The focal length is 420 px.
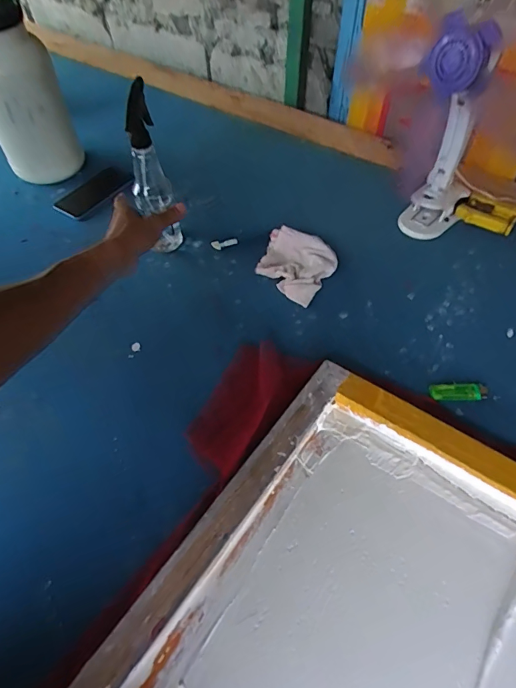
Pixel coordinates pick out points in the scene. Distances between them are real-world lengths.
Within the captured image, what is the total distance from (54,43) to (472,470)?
1.57 m

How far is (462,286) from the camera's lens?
73.7 centimetres

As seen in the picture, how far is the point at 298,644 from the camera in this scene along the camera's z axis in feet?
1.38

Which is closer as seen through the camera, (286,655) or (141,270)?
(286,655)

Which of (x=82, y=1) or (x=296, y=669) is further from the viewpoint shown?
(x=82, y=1)

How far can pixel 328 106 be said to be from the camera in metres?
1.23

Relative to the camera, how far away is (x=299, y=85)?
4.185ft

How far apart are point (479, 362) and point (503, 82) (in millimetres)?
558

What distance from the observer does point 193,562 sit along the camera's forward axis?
437 mm

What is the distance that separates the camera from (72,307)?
1.642 feet

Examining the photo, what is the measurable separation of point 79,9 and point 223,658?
1.83 m

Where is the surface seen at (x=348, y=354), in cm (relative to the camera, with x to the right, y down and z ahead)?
(14.0, 2.0, 65.7)

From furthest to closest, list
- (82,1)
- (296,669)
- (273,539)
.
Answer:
(82,1) > (273,539) > (296,669)

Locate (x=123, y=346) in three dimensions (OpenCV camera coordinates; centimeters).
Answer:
(-20.8, 0.6, 65.7)

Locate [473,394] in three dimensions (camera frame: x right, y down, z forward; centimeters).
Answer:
(30.6, 7.4, 59.9)

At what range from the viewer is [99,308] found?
0.67 meters

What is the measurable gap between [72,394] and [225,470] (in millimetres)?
283

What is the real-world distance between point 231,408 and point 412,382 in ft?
0.89

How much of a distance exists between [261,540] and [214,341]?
0.32 meters

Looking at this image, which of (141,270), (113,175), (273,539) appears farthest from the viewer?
(113,175)

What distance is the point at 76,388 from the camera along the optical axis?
63.3 centimetres

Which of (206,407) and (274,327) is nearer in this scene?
(206,407)

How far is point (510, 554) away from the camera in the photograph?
465 mm
